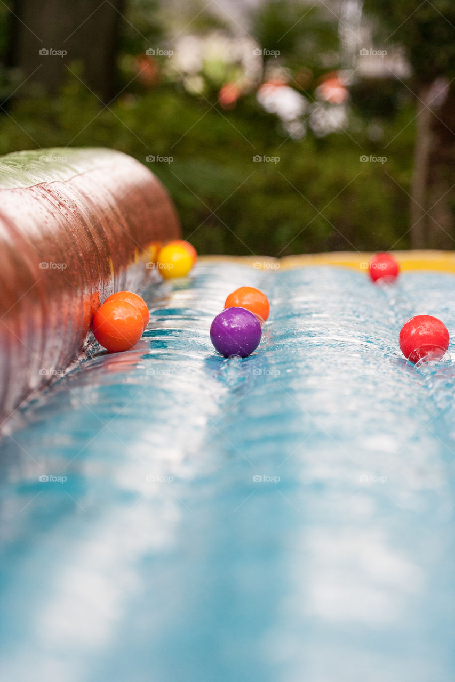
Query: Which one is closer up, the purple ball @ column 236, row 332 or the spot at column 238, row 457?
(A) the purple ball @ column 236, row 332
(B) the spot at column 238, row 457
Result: (B) the spot at column 238, row 457
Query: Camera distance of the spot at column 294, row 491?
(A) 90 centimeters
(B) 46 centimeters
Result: (A) 90 centimeters
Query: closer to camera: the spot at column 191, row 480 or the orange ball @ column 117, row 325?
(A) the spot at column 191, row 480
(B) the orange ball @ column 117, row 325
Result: (A) the spot at column 191, row 480
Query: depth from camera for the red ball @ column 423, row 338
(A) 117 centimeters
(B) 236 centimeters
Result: (A) 117 centimeters
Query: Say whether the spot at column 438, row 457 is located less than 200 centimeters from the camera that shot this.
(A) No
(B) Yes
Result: (B) Yes
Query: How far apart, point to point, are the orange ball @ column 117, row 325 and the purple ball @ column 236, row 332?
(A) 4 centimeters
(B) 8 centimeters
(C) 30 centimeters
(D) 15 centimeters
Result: (D) 15 centimeters
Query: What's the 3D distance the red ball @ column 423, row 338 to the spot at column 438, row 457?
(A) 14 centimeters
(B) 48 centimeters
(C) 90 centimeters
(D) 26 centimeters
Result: (D) 26 centimeters
